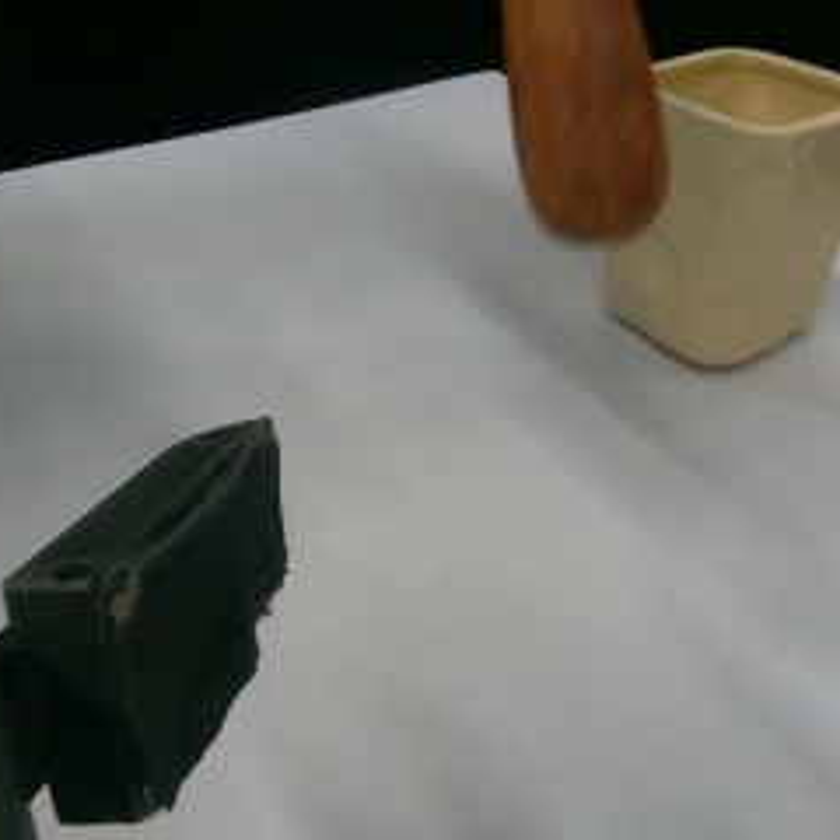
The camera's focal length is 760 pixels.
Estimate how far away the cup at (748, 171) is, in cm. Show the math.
Physical size ≈ 13.7 cm
Edge pixels: (700, 365), (777, 56)
Size in pixels = √((777 - 700)² + (365 - 56)²) = 318 px
Distance = focal length · physical size / size in pixels = 760 · 13.7 / 318 = 32.7 cm
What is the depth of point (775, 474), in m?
0.292
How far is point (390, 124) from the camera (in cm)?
55.6
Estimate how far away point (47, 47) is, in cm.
62.7
